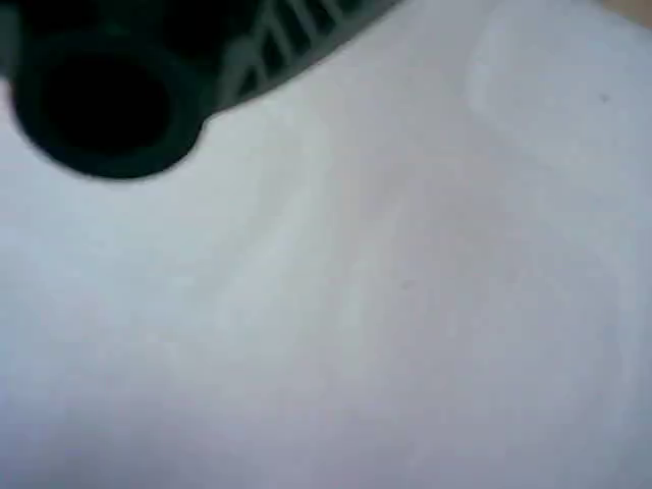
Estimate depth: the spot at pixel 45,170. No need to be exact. 18 cm
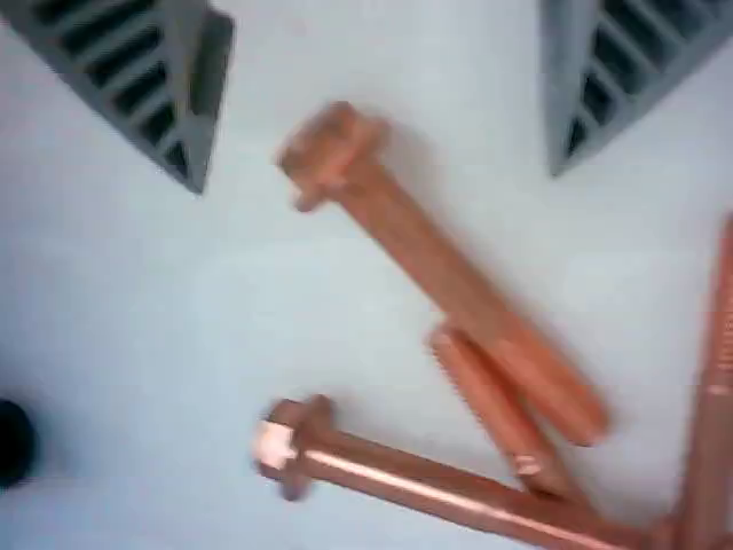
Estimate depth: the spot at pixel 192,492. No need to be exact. 16 cm
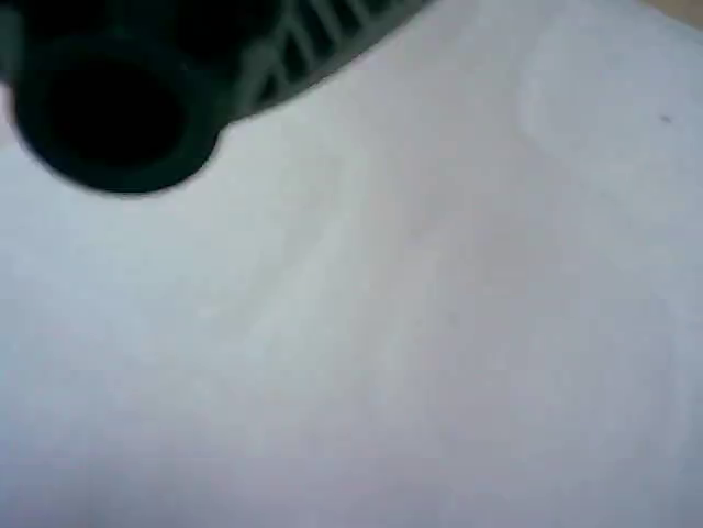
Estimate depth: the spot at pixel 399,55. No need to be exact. 17 cm
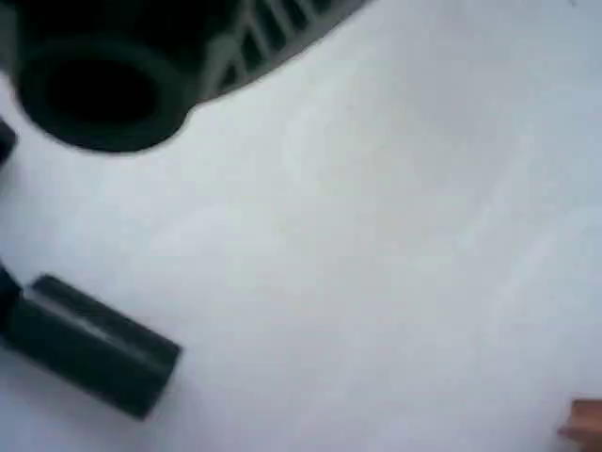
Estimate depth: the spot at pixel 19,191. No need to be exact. 22 cm
